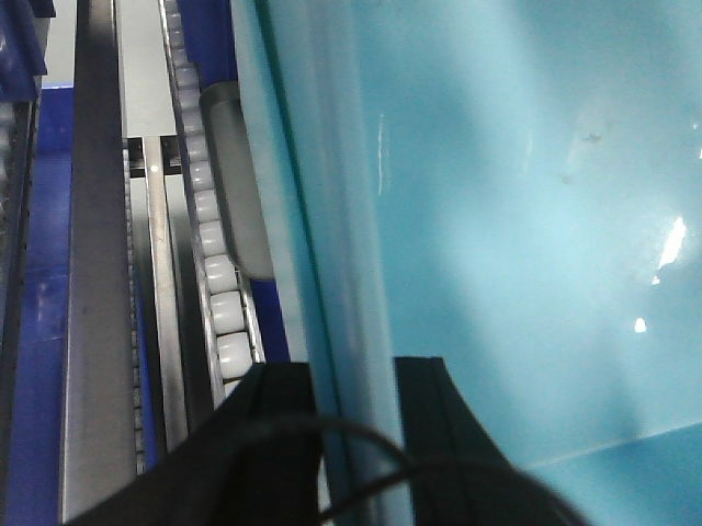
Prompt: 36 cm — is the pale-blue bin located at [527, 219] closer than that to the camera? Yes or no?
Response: yes

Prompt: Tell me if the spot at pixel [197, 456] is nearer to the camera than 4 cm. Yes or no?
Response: no

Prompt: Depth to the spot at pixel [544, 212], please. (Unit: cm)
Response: ~20.7 cm

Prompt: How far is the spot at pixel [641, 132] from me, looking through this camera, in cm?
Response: ~20.7 cm

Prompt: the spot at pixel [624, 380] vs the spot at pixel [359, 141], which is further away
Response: the spot at pixel [624, 380]

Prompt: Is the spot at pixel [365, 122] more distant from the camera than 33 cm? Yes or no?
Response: no

